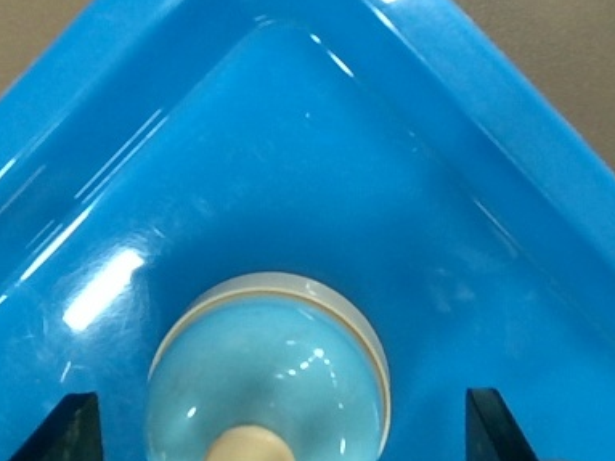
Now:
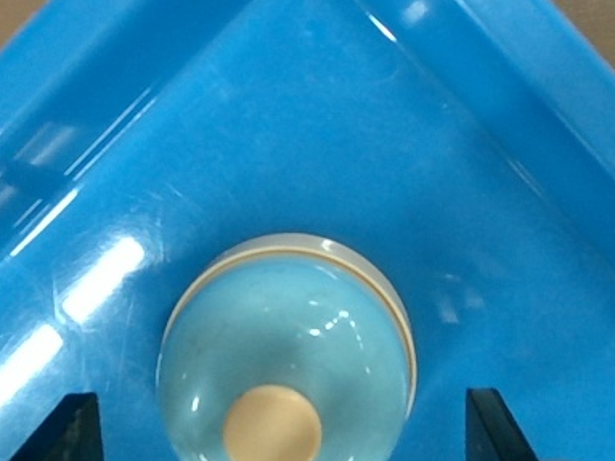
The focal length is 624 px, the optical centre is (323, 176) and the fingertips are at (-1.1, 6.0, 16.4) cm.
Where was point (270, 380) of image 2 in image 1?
[246, 420]
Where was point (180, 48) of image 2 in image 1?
[163, 98]
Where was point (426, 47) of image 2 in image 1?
[394, 95]
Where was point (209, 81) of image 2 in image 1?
[191, 127]
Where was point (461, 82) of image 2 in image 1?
[428, 128]
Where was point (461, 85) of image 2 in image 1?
[428, 131]
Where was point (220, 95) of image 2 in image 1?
[201, 141]
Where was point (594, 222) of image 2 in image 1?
[553, 255]
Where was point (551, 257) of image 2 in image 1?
[515, 285]
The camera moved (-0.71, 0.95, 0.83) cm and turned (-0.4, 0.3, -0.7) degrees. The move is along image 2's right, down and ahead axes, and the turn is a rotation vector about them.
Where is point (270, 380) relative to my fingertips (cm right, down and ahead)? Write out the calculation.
Same point in image 1: (246, 420)
Lens distortion: small
Corrected for the turn = (246, 420) rotated by (0.4, -0.3, 0.7) degrees = (240, 414)
Parallax in y = 414 - 380 = 34 px
Pixels from centre = 414 - 176 = 238 px
Depth = (focal length · move down - pixels from centre · move ahead) / parallax = (624 · 0.95 - 238 · 0.83) / 34 = (592.8 - 197.54) / 34 = 395.26 / 34 = 11.6 cm
Right of the camera = (x - centre x) · depth / focal length = (270 - 323) · 11.6 / 624 = -1.0 cm
Down from the camera = (y - centre y) · depth / focal length = (380 - 176) · 11.6 / 624 = 3.8 cm
Offset = (right, down, depth) - fingertips = (-1.0, 3.8, 11.6) - (-1.1, 6.0, 16.4) = (0.1, -2.2, -4.8) cm
Between the fingers? no
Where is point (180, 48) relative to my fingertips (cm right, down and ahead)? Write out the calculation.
Same point in image 1: (163, 98)
Lens distortion: small
Corrected for the turn = (163, 98) rotated by (0.4, -0.3, 0.7) degrees = (160, 91)
Parallax in y = 91 - 48 = 43 px
Pixels from centre = 91 - 176 = -85 px
Depth = (focal length · move down - pixels from centre · move ahead) / parallax = (624 · 0.95 - (-85) · 0.83) / 43 = (592.8 - (-70.55)) / 43 = 663.35 / 43 = 15.4 cm
Right of the camera = (x - centre x) · depth / focal length = (180 - 323) · 15.4 / 624 = -3.5 cm
Down from the camera = (y - centre y) · depth / focal length = (48 - 176) · 15.4 / 624 = -3.2 cm
Offset = (right, down, depth) - fingertips = (-3.5, -3.2, 15.4) - (-1.1, 6.0, 16.4) = (-2.4, -9.2, -1.0) cm
Between the fingers? no
